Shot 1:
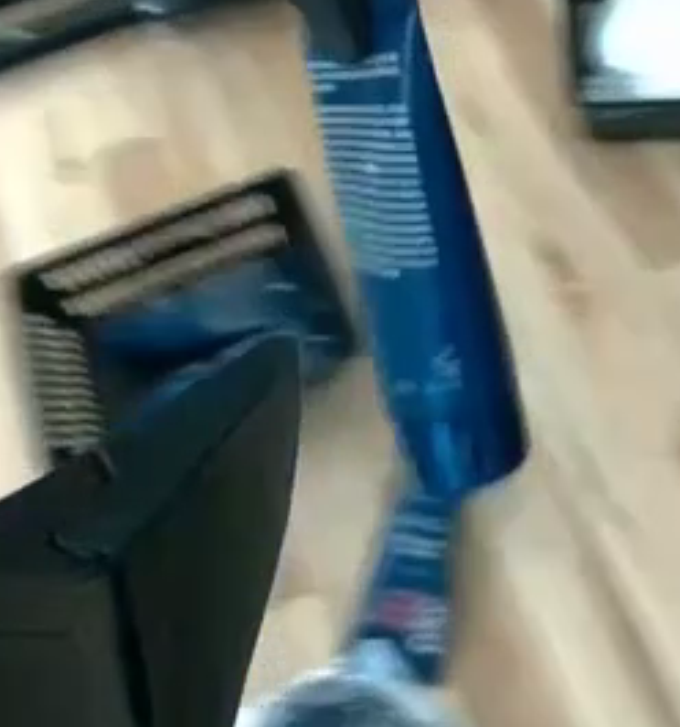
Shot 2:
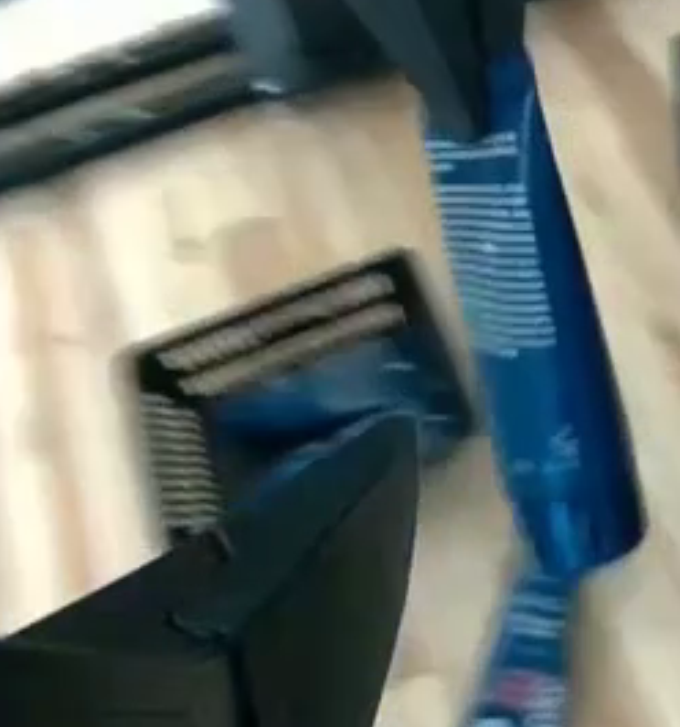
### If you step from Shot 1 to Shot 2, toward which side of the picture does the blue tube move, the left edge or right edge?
right edge

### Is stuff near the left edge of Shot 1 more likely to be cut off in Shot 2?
no

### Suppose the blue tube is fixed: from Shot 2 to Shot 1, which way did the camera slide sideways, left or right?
right

